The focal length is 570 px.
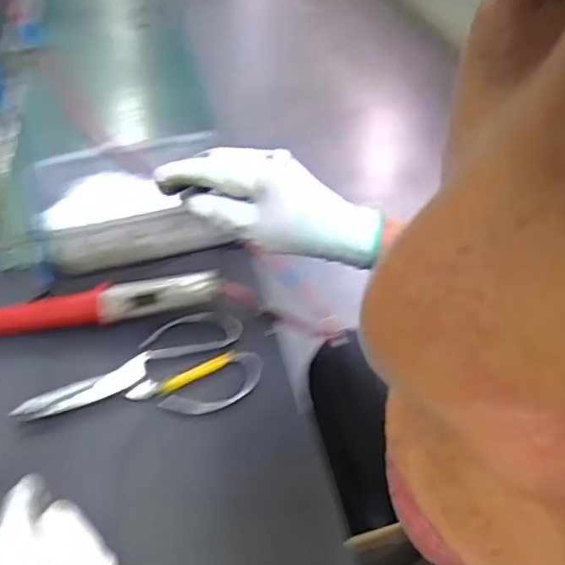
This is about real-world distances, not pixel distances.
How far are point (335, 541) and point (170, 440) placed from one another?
0.15 m

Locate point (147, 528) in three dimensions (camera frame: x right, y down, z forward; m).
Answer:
(-0.101, 0.185, 0.418)

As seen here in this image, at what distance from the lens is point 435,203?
8.636 feet

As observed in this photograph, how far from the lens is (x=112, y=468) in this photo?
44.0cm

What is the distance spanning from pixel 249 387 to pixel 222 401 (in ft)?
0.09

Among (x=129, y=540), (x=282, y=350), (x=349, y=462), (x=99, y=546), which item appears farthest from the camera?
(x=349, y=462)

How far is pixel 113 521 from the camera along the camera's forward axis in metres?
0.41

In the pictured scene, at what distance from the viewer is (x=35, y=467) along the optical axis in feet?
1.42

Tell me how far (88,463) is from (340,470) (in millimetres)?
395

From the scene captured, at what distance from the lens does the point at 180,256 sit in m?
0.63

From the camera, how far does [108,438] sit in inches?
18.04

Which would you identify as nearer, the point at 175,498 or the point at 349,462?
the point at 175,498

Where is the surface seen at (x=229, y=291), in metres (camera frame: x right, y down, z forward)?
(-0.053, 0.009, 0.567)

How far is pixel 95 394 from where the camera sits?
488mm

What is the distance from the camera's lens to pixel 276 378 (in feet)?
1.69

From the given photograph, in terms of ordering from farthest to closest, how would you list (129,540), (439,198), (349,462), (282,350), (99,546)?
(439,198) > (349,462) > (282,350) > (129,540) > (99,546)

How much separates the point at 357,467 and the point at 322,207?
0.45 meters

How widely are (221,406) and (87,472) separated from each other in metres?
0.12

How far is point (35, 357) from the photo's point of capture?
52.4 centimetres

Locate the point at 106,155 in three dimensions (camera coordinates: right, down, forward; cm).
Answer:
(-21.3, -15.4, 68.9)

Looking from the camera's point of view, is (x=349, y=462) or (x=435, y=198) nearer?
(x=349, y=462)

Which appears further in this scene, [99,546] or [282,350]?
[282,350]

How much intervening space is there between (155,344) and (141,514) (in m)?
0.17
